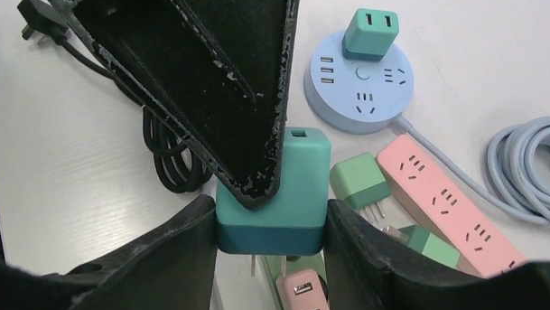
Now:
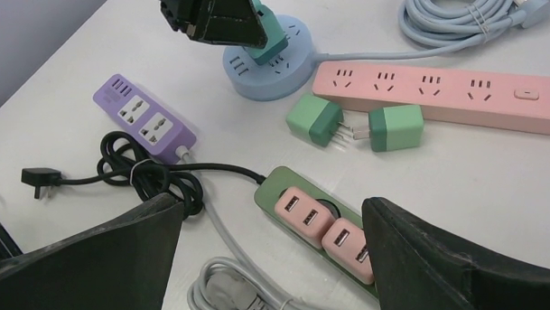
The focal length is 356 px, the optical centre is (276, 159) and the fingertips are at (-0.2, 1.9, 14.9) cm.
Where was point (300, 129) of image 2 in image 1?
[341, 185]
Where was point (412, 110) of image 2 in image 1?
[451, 254]
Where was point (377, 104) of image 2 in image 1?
[424, 218]
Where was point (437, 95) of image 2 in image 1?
[477, 252]
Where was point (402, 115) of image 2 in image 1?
[441, 251]
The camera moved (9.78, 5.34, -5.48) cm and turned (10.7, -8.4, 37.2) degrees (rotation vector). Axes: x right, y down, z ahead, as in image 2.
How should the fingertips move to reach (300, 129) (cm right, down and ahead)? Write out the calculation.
Same point in image 1: (341, 185)
Lens distortion: small
Corrected for the turn = (341, 185) rotated by (-10.7, 8.4, -37.2) degrees = (419, 186)
Shift in x = 419 - 300 = 119 px
Pixels from centre = 419 - 276 = 143 px
Depth = (focal length * move right - pixels from centre * move ahead) / shift = (356 * 9.78 - 143 * (-5.48)) / 119 = (3481.68 - (-783.64)) / 119 = 4265.32 / 119 = 35.8 cm
Right of the camera = (x - centre x) * depth / focal length = (300 - 276) * 35.8 / 356 = 2.4 cm
Down from the camera = (y - centre y) * depth / focal length = (129 - 159) * 35.8 / 356 = -3.0 cm
From the fingertips = (right, down, depth) - fingertips = (2.4, -3.0, 35.8) - (-0.2, 1.9, 14.9) = (2.6, -4.9, 20.9) cm
If I closed now, would that point be between the fingertips? no
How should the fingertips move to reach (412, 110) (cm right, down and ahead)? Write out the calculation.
Same point in image 1: (451, 254)
Lens distortion: small
Corrected for the turn = (451, 254) rotated by (-10.7, 8.4, -37.2) degrees = (575, 173)
Shift in x = 575 - 412 = 163 px
Pixels from centre = 575 - 276 = 299 px
Depth = (focal length * move right - pixels from centre * move ahead) / shift = (356 * 9.78 - 299 * (-5.48)) / 163 = (3481.68 - (-1638.52)) / 163 = 5120.2 / 163 = 31.4 cm
Right of the camera = (x - centre x) * depth / focal length = (412 - 276) * 31.4 / 356 = 12.0 cm
Down from the camera = (y - centre y) * depth / focal length = (110 - 159) * 31.4 / 356 = -4.3 cm
From the fingertips = (right, down, depth) - fingertips = (12.0, -4.3, 31.4) - (-0.2, 1.9, 14.9) = (12.2, -6.2, 16.5) cm
If I closed now, would that point be between the fingertips? no
